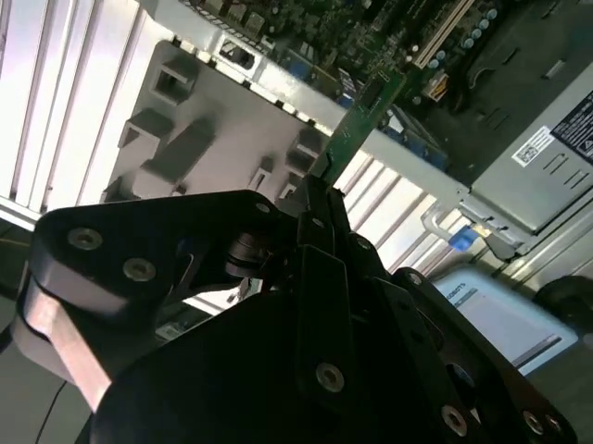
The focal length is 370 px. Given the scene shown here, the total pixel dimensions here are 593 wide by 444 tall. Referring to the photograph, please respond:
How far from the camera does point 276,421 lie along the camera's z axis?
0.200 feet

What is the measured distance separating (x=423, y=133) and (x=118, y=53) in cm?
31.4

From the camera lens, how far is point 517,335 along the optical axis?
51.4 centimetres

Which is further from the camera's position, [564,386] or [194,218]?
[564,386]

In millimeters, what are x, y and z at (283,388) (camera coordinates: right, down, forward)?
(-2, 31, 67)

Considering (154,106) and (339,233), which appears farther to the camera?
(154,106)

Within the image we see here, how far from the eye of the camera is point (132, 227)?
8.4cm

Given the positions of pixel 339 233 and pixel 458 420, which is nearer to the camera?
pixel 458 420

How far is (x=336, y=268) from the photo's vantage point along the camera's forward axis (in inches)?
3.91

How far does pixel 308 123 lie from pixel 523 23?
0.681ft

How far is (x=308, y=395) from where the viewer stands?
6.1 centimetres

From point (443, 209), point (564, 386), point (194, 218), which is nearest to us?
point (194, 218)

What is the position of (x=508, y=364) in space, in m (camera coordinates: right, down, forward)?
(0.057, 0.039, 0.097)

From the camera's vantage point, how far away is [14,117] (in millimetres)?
417

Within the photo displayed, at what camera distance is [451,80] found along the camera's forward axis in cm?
31.8

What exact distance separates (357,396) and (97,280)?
5.2 cm

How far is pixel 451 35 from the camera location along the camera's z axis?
32.8 cm

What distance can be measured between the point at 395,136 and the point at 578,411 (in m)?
2.59

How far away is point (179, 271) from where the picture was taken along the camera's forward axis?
96 millimetres

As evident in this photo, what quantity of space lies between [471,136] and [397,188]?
0.16 meters

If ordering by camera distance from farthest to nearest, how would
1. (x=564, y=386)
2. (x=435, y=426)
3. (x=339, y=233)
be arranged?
(x=564, y=386) > (x=339, y=233) > (x=435, y=426)

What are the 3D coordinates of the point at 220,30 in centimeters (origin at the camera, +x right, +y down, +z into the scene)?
(-4.2, -10.6, 20.5)

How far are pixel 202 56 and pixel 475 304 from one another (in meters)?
0.45
